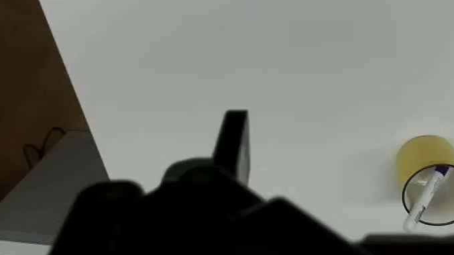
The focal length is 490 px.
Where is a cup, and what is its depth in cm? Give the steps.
Location: (427, 156)
Edges: (439, 137), (452, 223)
Apparent size = √((452 - 439)² + (223 - 137)²) = 87 px
Real size ≈ 11.3 cm
Distance = focal length · real size / apparent size = 490 · 11.3 / 87 = 63.6 cm
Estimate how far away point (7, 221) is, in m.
1.358
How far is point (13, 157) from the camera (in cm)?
182.6
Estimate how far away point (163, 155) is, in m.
0.720
